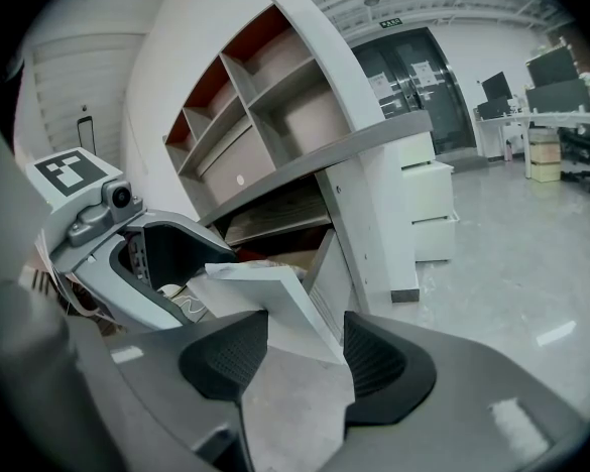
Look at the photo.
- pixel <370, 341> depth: 6 centimetres
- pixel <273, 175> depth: 11 centimetres
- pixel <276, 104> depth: 42 centimetres
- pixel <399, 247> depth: 49 centimetres
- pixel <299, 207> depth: 17 centimetres
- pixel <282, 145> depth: 50 centimetres
